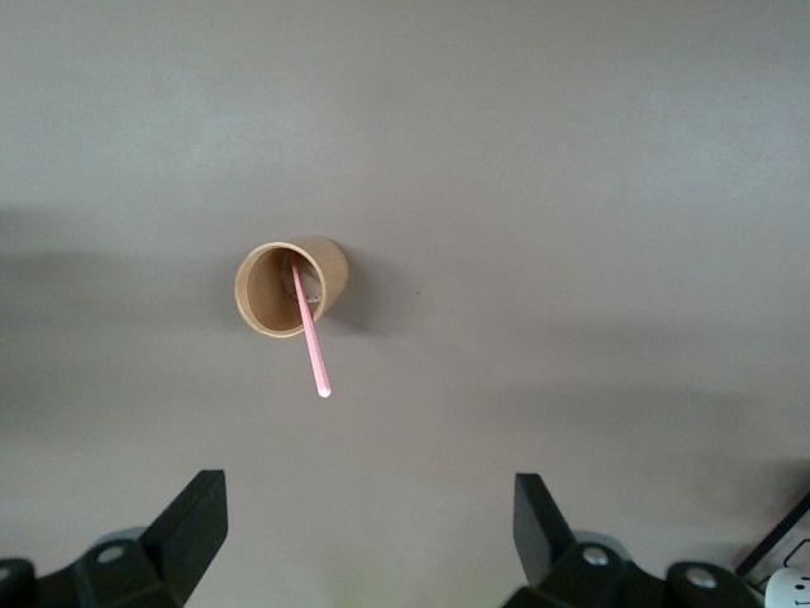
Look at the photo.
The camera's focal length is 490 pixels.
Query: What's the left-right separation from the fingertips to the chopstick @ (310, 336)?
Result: 2.6 inches left
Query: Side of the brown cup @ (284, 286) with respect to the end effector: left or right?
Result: left
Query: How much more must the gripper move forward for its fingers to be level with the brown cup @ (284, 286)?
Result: 14.4 inches
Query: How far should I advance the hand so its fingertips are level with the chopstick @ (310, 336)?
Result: 9.5 inches
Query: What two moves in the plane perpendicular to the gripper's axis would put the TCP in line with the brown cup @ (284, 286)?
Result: 4.6 inches left / 1.5 inches up
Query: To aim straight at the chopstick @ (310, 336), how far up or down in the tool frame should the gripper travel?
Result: 0.3 inches up
